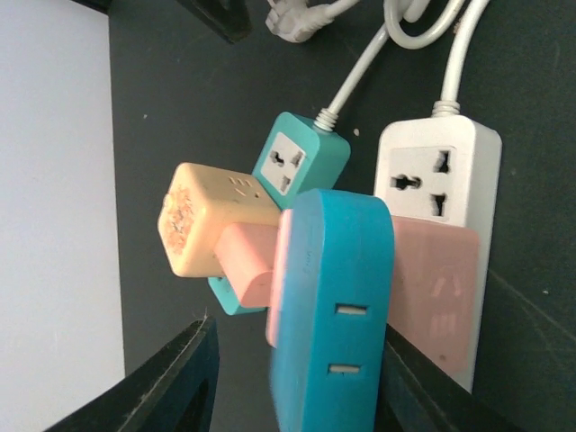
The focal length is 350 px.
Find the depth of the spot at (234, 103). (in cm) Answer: 34.1
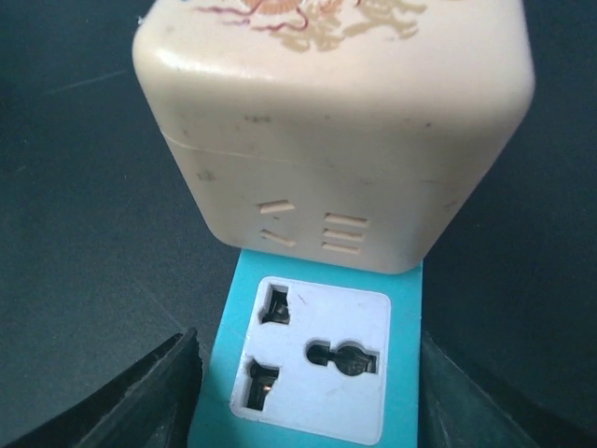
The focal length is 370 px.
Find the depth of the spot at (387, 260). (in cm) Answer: 8.4
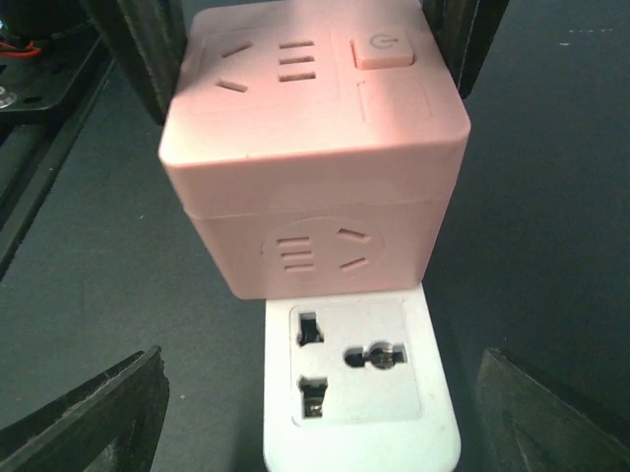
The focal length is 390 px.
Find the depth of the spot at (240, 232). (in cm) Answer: 8.7
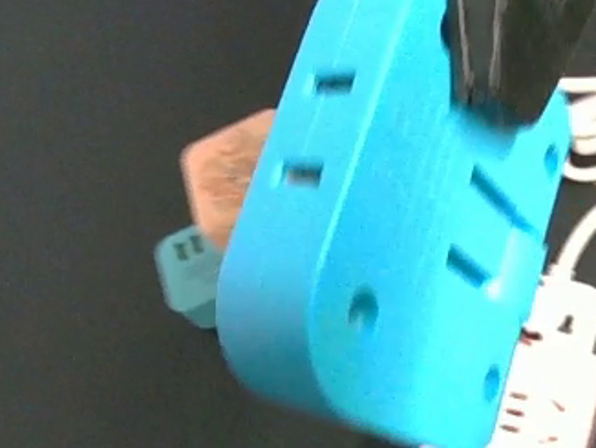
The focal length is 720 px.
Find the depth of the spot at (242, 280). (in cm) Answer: 8.7
